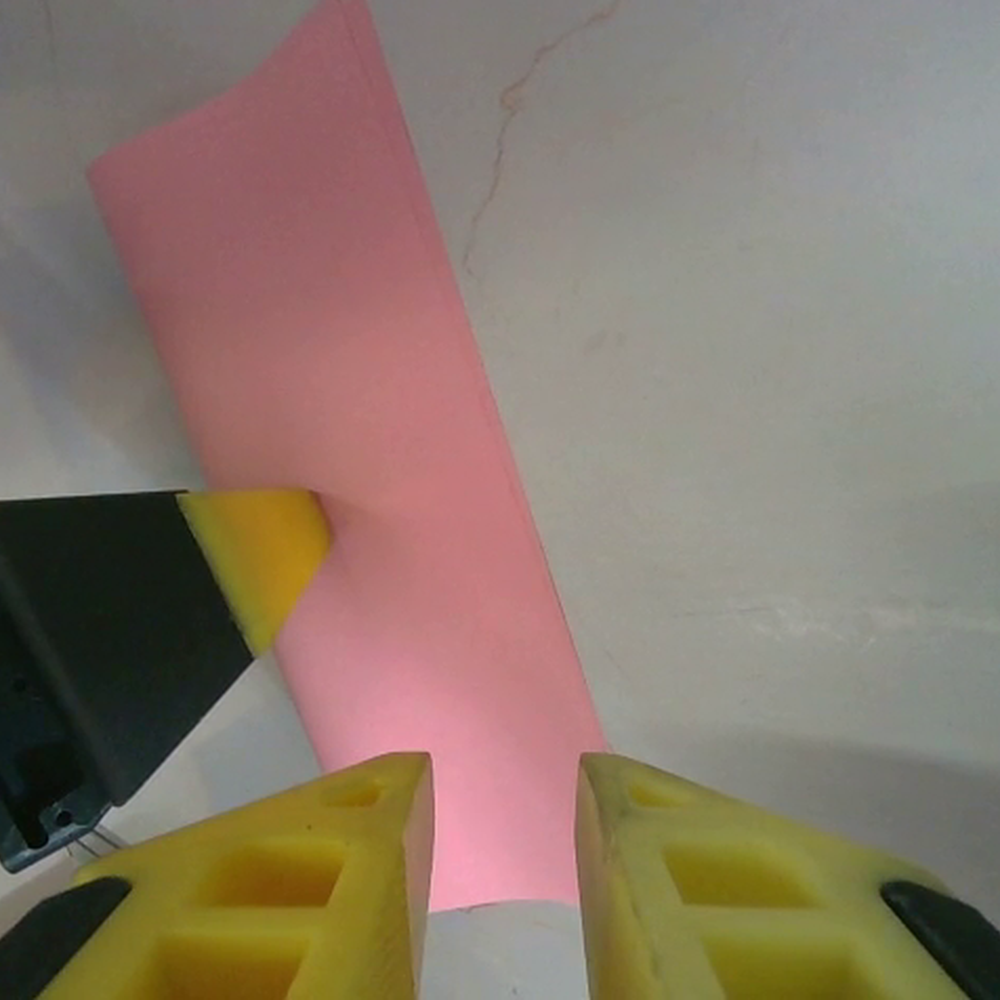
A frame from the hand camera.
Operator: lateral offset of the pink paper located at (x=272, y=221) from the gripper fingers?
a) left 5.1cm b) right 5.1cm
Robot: a
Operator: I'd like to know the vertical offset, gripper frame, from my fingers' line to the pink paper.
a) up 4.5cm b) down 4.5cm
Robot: a
